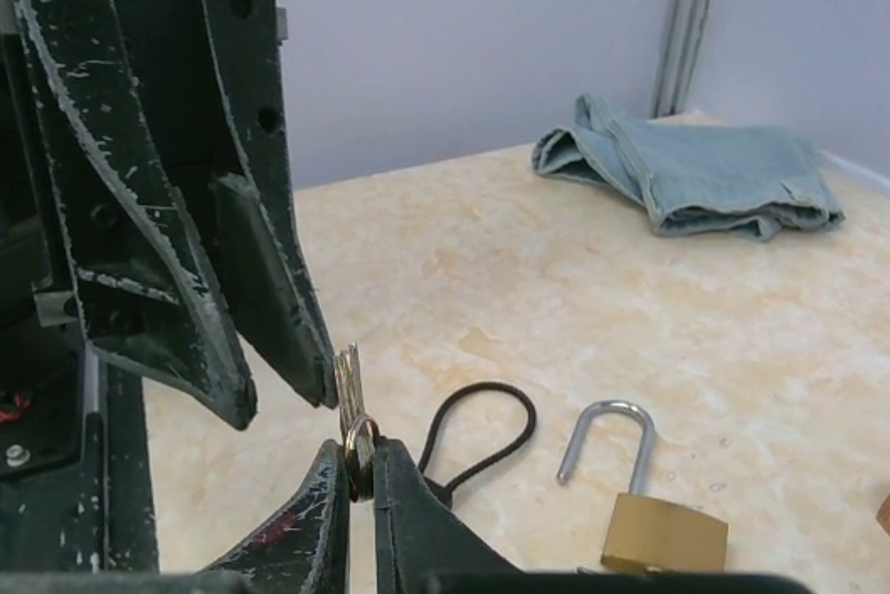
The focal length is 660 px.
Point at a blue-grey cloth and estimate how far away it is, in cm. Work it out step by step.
Location: (749, 180)
Endpoints: (535, 149), (836, 201)
Size in the image = sqrt((836 - 535)^2 + (201 - 149)^2) = 305 px
True size: about 27.9 cm
Depth = focal length * true size / size in the image = 660 * 27.9 / 305 = 60.4 cm
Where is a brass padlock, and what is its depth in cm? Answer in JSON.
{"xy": [655, 534], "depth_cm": 33.4}
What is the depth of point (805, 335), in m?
0.47
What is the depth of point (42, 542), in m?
0.37
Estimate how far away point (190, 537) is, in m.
0.37
